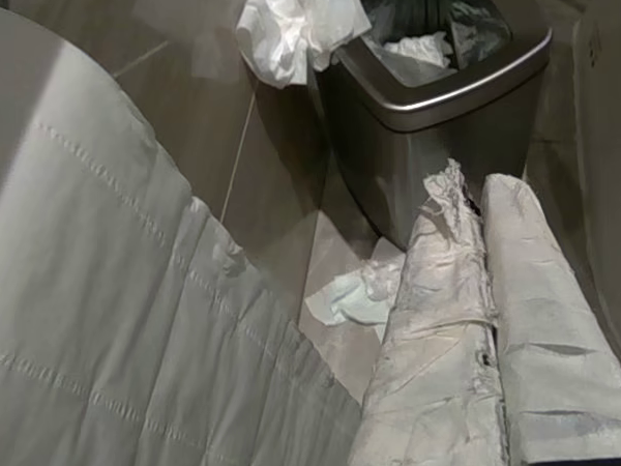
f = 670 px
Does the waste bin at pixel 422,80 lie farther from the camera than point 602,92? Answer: nope
